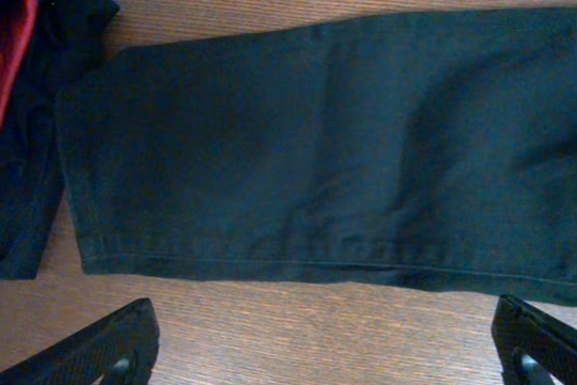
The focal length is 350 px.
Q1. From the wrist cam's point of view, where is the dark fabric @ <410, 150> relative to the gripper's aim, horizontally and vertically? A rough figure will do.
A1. Right 2 inches / up 0 inches.

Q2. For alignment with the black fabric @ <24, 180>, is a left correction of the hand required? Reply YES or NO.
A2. YES.

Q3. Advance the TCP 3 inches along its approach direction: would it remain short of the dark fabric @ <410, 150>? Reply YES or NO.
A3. YES.

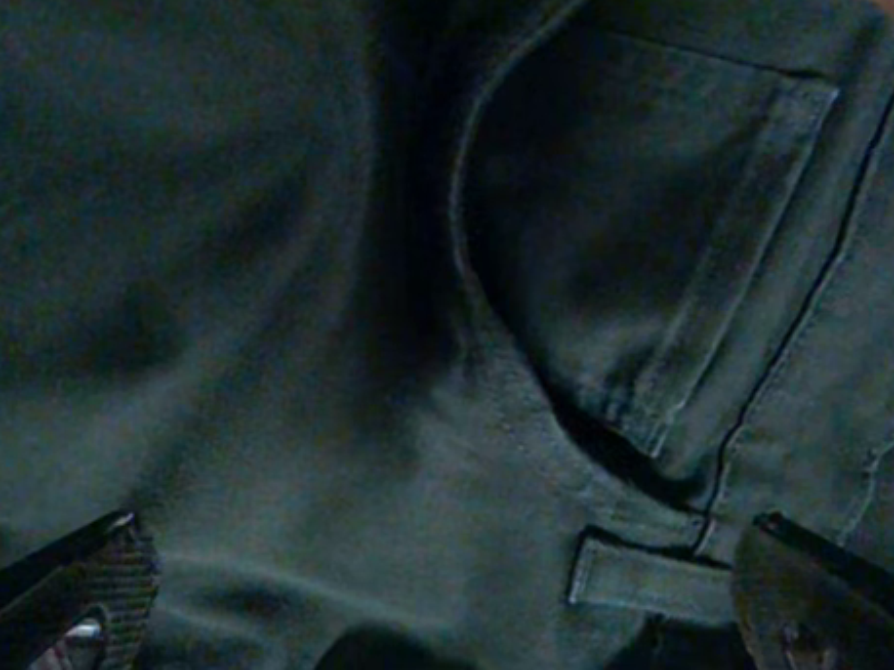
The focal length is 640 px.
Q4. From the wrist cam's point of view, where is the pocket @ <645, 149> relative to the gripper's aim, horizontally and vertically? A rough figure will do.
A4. Right 2 inches / up 2 inches.

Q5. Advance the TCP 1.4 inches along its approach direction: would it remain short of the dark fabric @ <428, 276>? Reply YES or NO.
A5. YES.

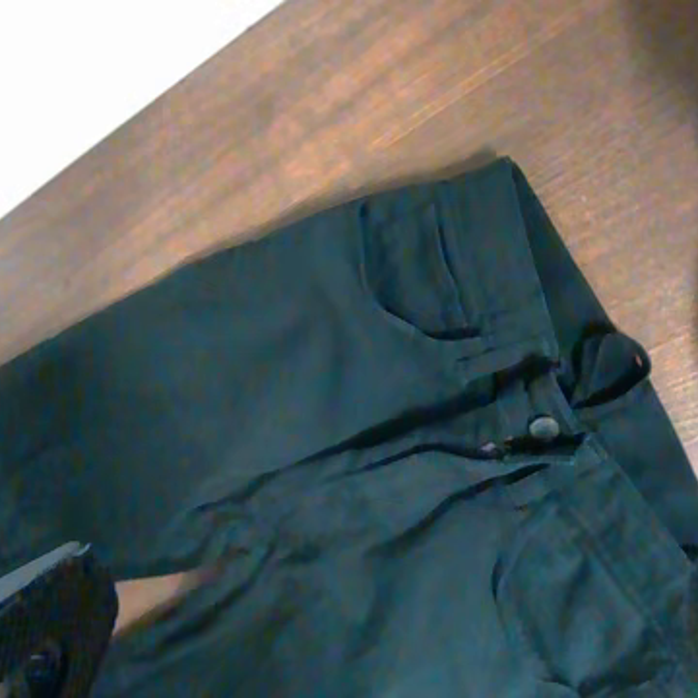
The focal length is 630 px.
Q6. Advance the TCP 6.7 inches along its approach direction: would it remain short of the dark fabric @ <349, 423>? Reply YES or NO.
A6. YES.

